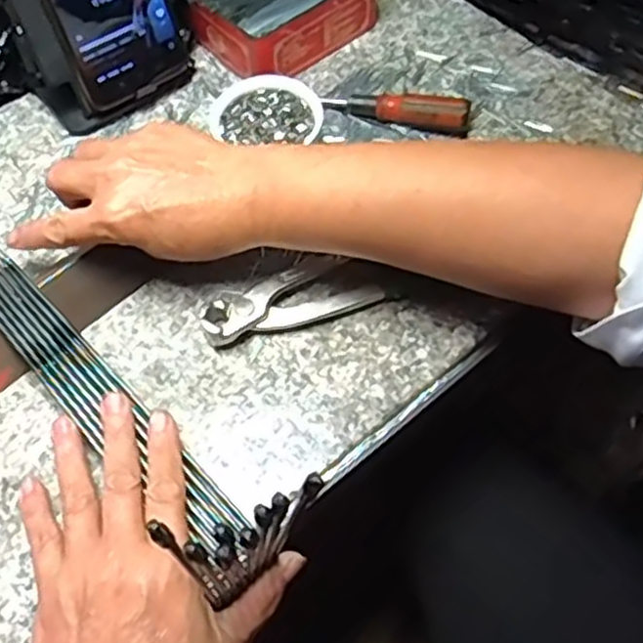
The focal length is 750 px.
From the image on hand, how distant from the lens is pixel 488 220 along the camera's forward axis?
1.151 ft

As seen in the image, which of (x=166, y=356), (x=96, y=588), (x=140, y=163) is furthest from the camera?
(x=166, y=356)

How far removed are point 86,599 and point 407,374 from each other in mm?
195

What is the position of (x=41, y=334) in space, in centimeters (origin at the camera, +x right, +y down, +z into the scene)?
(-15.4, 0.6, 40.7)

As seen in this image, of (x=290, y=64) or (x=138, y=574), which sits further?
(x=290, y=64)

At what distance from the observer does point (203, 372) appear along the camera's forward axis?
0.423m

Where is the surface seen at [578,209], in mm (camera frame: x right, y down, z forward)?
(113, -50, 337)

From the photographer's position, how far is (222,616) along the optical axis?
0.358 meters

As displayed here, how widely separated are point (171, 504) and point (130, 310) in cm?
13.0

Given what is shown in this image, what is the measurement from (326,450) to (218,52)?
1.020 ft

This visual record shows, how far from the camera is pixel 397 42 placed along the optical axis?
557 millimetres

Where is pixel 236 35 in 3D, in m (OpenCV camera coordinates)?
(-0.059, -0.197, 0.501)

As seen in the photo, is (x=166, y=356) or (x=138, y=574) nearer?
(x=138, y=574)

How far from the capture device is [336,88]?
534 millimetres

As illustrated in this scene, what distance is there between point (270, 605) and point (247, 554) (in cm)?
2.5

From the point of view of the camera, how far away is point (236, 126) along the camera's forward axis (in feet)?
1.616

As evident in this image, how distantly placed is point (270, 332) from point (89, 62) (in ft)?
0.729

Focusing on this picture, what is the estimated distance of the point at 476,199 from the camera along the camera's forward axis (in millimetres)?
350

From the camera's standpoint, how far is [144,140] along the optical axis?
0.399 m

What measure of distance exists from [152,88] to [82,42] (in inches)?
2.25

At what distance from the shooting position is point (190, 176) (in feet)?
1.276

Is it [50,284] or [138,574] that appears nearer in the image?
[138,574]

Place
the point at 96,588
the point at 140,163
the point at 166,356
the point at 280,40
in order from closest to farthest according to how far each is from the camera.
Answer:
the point at 96,588
the point at 140,163
the point at 166,356
the point at 280,40
